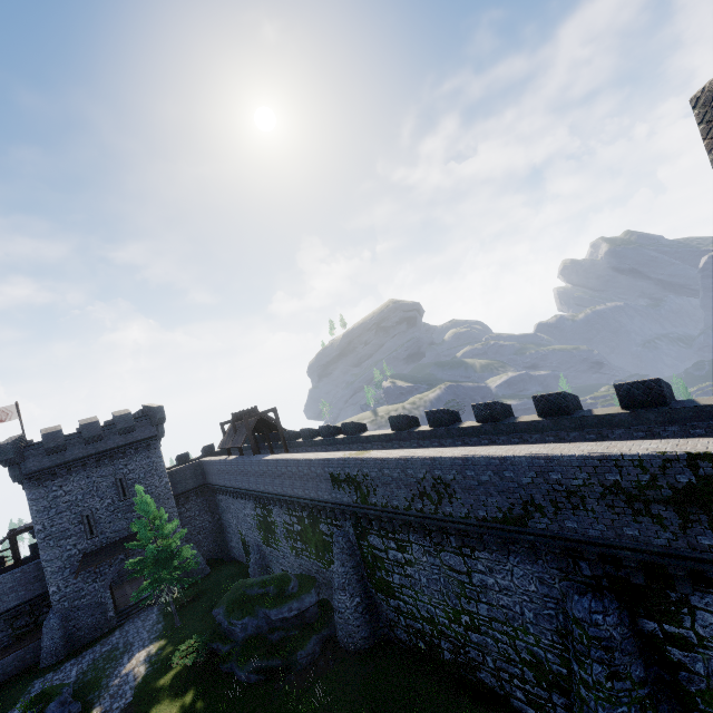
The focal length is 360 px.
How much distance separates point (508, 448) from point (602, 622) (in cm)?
529

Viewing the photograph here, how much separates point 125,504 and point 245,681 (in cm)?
2026

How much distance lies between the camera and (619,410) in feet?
42.2

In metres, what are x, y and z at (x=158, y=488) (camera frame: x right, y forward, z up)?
(-18.88, 34.03, -12.60)

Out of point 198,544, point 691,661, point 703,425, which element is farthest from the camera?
point 198,544

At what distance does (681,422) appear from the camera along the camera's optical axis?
37.6ft

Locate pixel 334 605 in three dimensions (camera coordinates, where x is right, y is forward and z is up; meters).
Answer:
(-1.24, 20.30, -14.18)

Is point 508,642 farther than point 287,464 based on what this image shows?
No

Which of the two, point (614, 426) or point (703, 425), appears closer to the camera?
point (703, 425)

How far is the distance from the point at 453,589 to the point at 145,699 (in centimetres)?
1904

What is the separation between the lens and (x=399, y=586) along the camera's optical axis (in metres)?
18.1

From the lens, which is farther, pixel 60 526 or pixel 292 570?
pixel 60 526

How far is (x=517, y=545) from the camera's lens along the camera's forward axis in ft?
41.7

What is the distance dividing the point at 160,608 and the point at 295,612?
17357 millimetres

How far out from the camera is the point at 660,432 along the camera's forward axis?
11.9 metres

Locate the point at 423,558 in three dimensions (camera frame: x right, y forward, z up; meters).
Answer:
(3.09, 16.36, -9.28)

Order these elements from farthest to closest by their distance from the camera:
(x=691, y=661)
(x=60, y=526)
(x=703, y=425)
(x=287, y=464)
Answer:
(x=60, y=526), (x=287, y=464), (x=703, y=425), (x=691, y=661)

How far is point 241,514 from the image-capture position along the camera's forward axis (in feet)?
110

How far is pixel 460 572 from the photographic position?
586 inches

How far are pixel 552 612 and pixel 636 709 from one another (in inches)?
110

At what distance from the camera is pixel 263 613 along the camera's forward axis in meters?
21.0

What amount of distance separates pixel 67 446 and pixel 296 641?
25.0m

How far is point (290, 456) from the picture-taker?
24047mm
